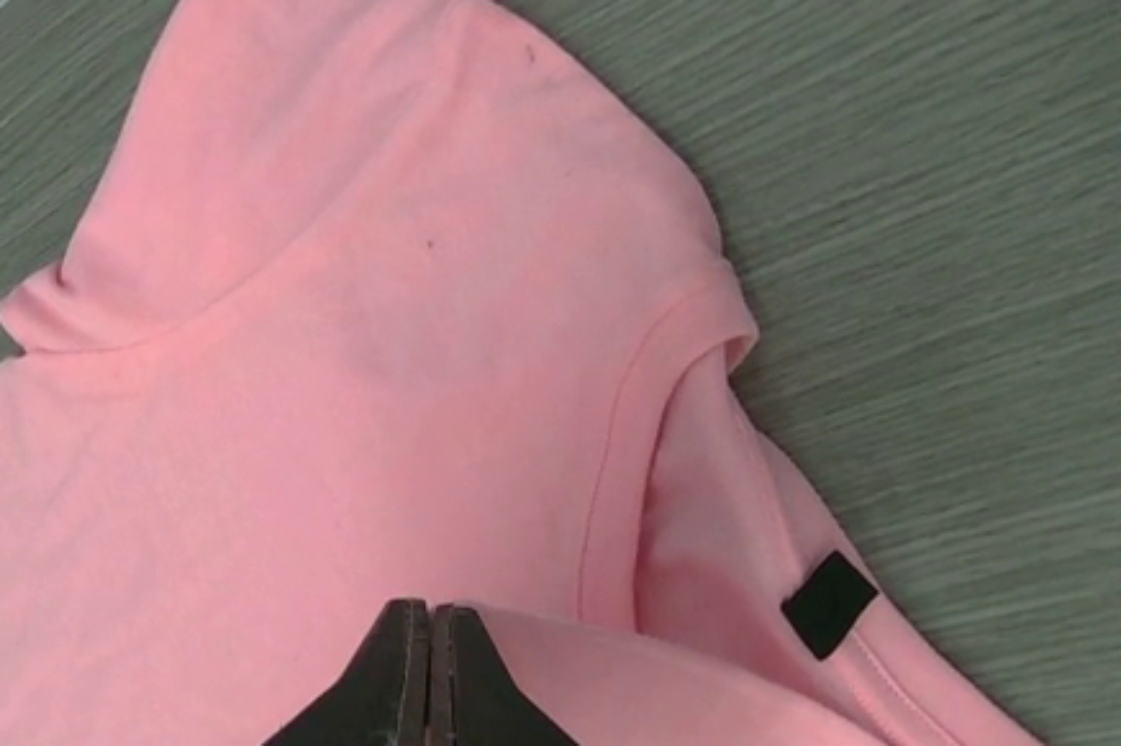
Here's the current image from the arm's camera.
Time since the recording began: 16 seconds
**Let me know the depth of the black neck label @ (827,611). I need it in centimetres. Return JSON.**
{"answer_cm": 22.9}

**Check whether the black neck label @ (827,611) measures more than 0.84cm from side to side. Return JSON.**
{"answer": true}

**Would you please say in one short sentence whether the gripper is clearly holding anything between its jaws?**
No, the gripper's jaws look closed, with nothing clearly held between them.

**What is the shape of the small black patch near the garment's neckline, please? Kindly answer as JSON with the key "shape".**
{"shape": "rectangle"}

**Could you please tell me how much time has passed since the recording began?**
16 seconds

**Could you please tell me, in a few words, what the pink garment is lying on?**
A grey-green, wood-grained surface

